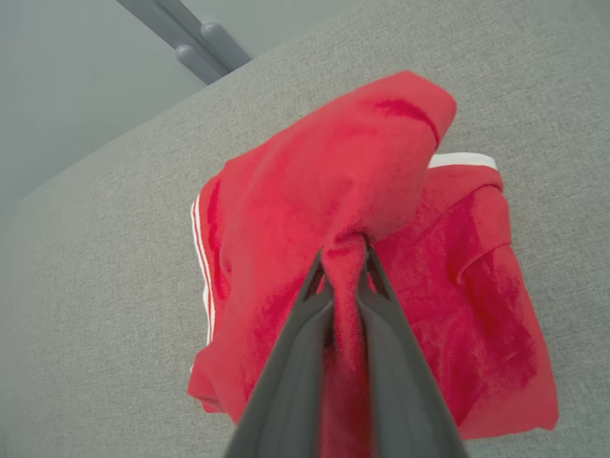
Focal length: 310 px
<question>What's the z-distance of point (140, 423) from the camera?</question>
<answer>Approximately 0.257 m.</answer>
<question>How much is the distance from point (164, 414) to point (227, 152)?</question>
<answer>My estimate is 0.211 m.</answer>
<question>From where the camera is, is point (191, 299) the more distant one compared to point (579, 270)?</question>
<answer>yes</answer>
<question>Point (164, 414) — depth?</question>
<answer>Depth: 0.249 m.</answer>
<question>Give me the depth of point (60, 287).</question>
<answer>0.311 m or so.</answer>
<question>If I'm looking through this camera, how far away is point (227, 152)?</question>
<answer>Roughly 0.261 m from the viewpoint.</answer>
